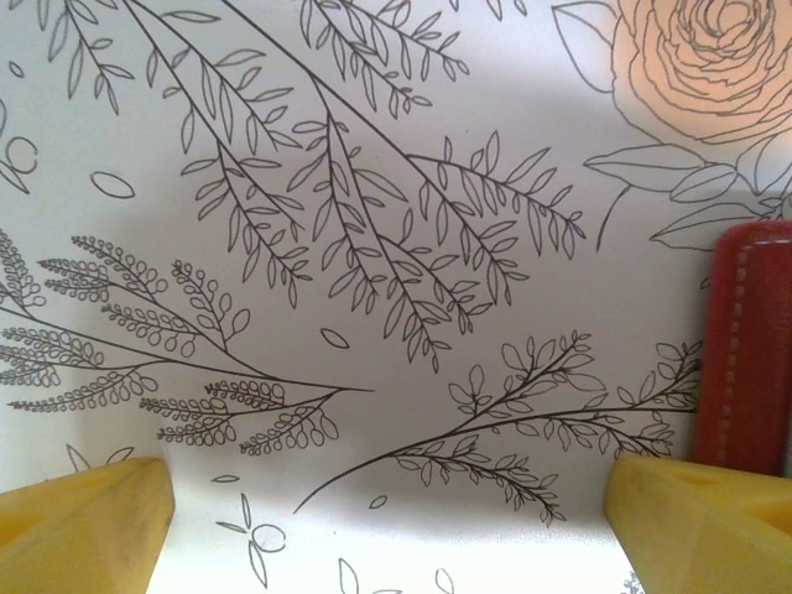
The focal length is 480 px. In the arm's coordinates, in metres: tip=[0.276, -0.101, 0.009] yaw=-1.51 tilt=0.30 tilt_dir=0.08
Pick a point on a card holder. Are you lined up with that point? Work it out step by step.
Card holder: at (748, 348)
Spot straight below the gripper: (409, 474)
Gap right in the picture ~ 0.058 m
Gap up in the picture ~ 0.027 m
Picture right, in the arm's axes = (cos(yaw), sin(yaw)) = (cos(-1.51), sin(-1.51)) = (0.061, -0.998)
Picture up, in the arm's axes = (-sin(yaw), cos(yaw)) = (0.998, 0.061)
Move = gap right * picture right + gap up * picture up = 0.058 * (0.061, -0.998) + 0.027 * (0.998, 0.061) = (0.030, -0.056) m
Target = tip + move = (0.276, -0.101) + (0.030, -0.056) = (0.306, -0.157) m
Length of the move = sqrt(0.030**2 + (-0.056)**2) = 0.064 m
Lined up (within 0.02 m)? 0.064 >= 0.02, so no
